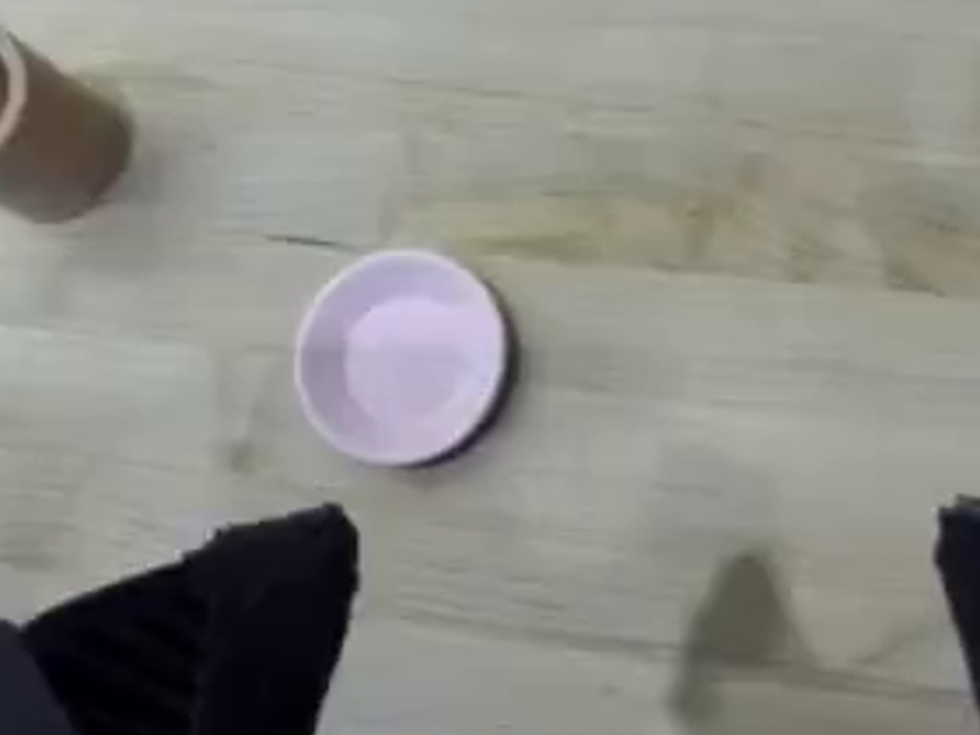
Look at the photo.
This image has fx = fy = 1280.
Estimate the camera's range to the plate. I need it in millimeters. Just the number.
464
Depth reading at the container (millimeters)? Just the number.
449
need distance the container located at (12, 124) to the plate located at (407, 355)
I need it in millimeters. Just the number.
159
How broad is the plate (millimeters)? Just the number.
83
